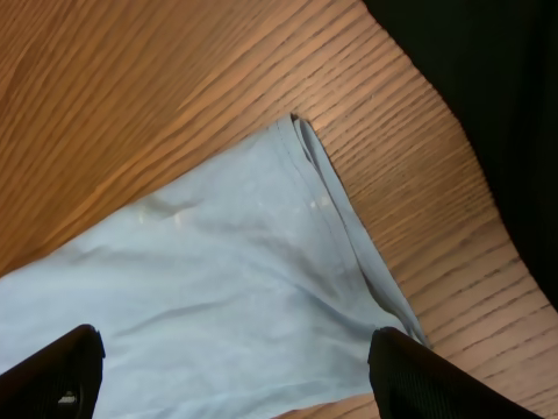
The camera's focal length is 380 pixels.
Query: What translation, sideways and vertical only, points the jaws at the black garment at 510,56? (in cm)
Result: 13.7 centimeters to the right / 6.3 centimeters up
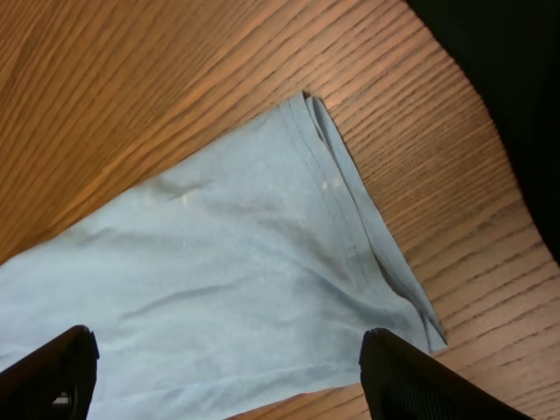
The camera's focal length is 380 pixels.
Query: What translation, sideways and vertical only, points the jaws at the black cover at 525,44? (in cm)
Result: 14.1 centimeters to the right / 6.8 centimeters up
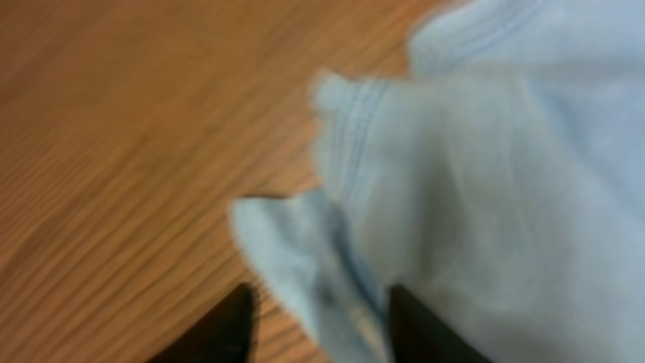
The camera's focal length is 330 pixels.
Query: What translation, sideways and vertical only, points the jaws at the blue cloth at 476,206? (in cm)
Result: 6.9 centimeters to the right / 0.1 centimeters up
